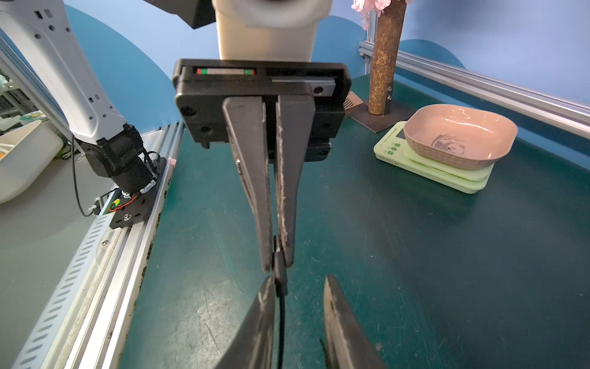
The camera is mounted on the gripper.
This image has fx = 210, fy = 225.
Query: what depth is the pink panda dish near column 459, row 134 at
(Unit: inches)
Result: 15.2
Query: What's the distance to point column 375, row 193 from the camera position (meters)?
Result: 0.371
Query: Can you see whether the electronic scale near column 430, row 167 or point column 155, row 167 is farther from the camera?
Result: point column 155, row 167
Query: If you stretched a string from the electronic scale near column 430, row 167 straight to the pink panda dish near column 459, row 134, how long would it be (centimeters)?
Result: 9.9
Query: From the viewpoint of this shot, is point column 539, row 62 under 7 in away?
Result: no
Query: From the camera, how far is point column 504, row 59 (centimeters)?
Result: 41.5
